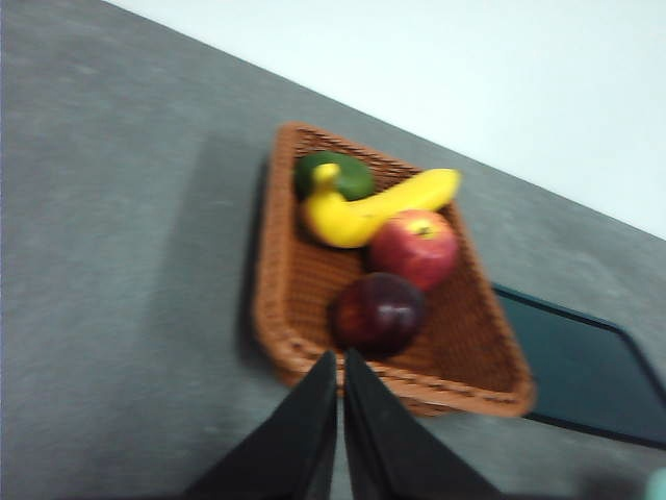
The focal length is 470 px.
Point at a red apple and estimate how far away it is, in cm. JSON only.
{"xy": [413, 245], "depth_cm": 37.2}
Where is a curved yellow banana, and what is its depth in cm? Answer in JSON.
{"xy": [368, 209], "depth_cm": 41.6}
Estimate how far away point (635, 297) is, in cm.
68.2
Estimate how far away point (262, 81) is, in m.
0.665
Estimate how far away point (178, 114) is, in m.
0.503
